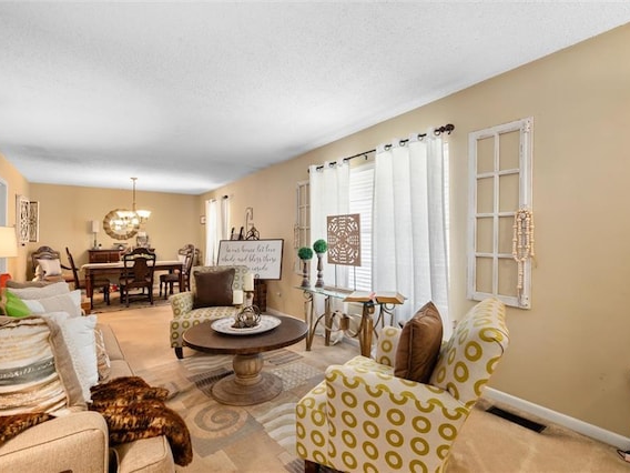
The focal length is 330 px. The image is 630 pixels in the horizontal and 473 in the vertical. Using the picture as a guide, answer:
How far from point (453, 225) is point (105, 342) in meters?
2.86

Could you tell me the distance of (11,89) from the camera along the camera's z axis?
2.75 metres

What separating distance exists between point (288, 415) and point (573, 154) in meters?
2.52

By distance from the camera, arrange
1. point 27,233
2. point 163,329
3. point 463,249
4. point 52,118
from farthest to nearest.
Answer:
1. point 27,233
2. point 163,329
3. point 52,118
4. point 463,249

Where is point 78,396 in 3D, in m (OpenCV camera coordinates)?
(-0.89, 0.60, 1.28)

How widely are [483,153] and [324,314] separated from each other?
2342 millimetres

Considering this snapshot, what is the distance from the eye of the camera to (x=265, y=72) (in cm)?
246

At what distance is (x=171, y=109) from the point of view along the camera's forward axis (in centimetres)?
316

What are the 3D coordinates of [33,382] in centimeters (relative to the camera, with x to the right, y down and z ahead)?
(-99, 51, 119)

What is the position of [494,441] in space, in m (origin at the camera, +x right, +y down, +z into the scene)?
(1.06, 1.21, 1.94)

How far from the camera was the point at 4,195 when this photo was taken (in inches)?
196

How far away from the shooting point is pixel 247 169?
569 centimetres

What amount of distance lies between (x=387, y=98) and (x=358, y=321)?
7.37ft

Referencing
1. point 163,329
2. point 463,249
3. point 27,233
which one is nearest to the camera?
point 463,249

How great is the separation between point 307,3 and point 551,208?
195cm

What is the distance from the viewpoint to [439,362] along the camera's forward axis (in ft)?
5.03

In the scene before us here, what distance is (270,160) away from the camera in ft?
16.7

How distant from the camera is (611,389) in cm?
191

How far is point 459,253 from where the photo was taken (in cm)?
269

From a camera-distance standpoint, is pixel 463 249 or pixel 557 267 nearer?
pixel 557 267

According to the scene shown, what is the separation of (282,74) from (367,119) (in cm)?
120

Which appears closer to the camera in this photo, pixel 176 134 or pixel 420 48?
pixel 420 48
